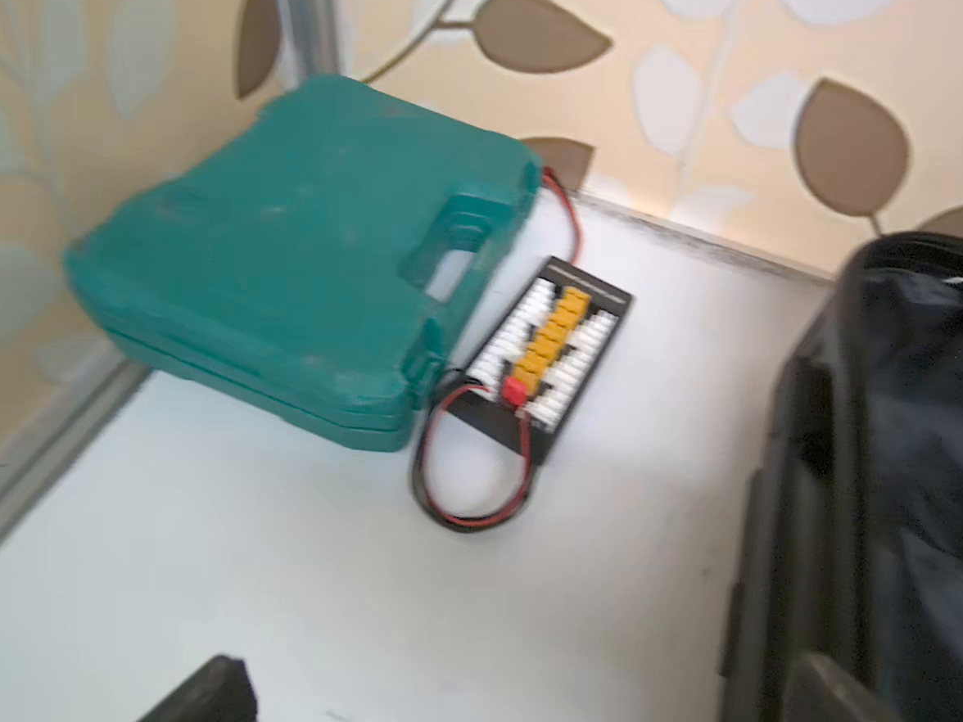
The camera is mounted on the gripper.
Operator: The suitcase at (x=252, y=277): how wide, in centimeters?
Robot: 18.2 cm
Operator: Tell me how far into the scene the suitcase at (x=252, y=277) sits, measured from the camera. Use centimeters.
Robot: 27.7 cm
